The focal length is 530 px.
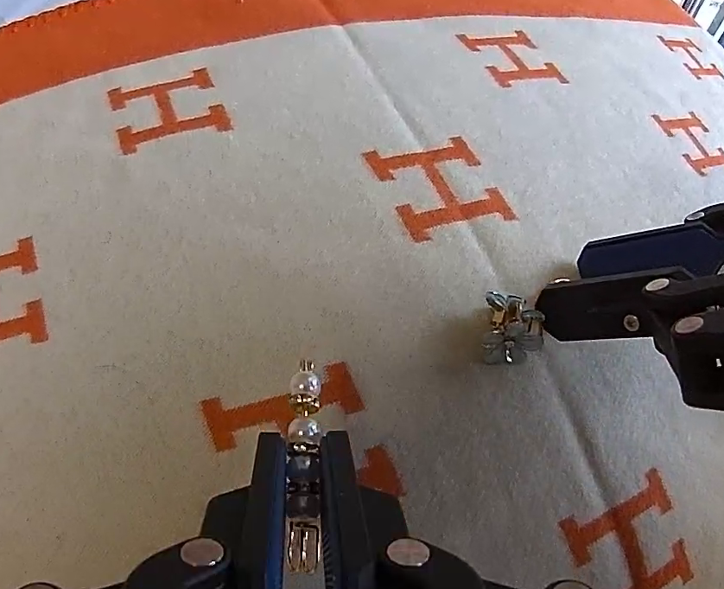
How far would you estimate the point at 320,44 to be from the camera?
0.234 m

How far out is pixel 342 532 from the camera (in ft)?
0.254

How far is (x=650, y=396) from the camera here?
173mm

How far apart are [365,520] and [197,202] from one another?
13.5 cm

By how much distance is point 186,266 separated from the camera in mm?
170

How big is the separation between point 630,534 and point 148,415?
6.32 inches

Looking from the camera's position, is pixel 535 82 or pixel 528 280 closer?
pixel 528 280

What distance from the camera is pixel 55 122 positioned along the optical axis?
19.3 cm

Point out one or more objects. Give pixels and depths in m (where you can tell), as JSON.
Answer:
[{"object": "pearl hairpin", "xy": [304, 413]}, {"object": "cream blanket", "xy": [140, 266], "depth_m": 0.167}]

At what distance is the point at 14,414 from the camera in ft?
0.449

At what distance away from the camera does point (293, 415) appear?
0.498 ft

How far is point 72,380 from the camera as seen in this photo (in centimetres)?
14.5

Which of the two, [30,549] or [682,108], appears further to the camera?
[682,108]

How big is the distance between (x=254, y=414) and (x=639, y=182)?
0.200m

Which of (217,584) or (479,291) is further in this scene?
(479,291)

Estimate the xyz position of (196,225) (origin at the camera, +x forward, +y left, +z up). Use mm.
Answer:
(177, 57, 24)

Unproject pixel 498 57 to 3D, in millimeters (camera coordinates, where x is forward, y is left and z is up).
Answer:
(249, -73, 121)

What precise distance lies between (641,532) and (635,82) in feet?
0.793
